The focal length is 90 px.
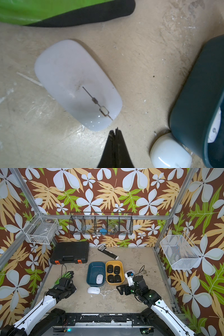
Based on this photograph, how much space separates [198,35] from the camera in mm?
186

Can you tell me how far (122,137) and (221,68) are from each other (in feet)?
0.594

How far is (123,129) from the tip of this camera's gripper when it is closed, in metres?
0.060

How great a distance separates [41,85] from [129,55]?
0.119 meters

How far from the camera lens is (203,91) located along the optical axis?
0.141m

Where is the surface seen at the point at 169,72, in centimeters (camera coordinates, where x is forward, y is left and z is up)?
(17.0, -10.8, 2.0)

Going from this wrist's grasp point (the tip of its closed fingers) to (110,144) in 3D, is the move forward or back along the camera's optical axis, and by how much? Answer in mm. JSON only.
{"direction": "back", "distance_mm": 21}

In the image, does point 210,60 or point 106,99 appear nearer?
point 106,99

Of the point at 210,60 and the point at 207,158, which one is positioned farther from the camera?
the point at 210,60

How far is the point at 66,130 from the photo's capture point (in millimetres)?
124

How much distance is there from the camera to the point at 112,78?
13.8 centimetres

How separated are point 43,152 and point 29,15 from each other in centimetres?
14.2

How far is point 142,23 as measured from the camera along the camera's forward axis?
14.5 centimetres

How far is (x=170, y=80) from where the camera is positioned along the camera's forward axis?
0.172 m

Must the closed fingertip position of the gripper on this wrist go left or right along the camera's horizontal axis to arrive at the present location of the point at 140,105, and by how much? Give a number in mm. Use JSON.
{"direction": "right", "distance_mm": 43}

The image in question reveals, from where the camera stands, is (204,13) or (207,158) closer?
(207,158)

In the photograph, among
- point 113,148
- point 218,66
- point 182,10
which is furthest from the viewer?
point 182,10

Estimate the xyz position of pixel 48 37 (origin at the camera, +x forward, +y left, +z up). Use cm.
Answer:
(11.0, 7.2, 4.9)

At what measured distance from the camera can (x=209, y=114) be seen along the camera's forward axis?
0.121 meters

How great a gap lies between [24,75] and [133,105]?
144 mm

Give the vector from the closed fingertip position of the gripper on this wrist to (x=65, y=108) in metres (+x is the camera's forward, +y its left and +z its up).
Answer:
(0.006, 0.053, 0.025)

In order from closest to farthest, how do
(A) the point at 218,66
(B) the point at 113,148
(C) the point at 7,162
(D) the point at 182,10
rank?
(B) the point at 113,148 → (C) the point at 7,162 → (A) the point at 218,66 → (D) the point at 182,10

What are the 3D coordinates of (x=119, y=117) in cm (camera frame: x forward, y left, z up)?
(14.6, -1.2, -4.9)

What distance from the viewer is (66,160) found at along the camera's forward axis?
5.02 inches

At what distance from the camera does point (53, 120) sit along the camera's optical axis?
119 mm

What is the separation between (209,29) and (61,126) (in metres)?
0.332

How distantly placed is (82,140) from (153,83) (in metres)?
0.136
